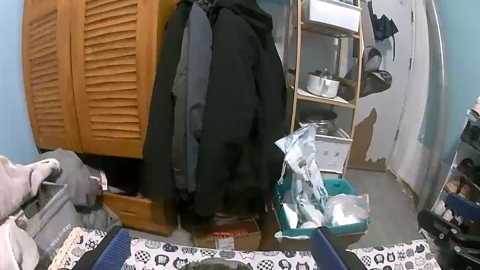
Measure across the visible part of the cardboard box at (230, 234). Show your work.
Actual span ≈ 30.3 cm
Opposite edges: (192, 234), (261, 234)
Span in pixels = 261 − 192 = 69 px
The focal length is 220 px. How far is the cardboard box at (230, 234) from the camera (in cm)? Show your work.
Depth = focal length × actual span ÷ span in pixels = 220 × 30.3 ÷ 69 = 96.6 cm
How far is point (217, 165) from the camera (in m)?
0.661
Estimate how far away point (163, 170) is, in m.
0.731
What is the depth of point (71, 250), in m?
0.464
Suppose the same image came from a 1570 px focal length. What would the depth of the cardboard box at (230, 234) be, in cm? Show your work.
Depth = focal length × actual span ÷ span in pixels = 1570 × 30.3 ÷ 69 = 689.4 cm
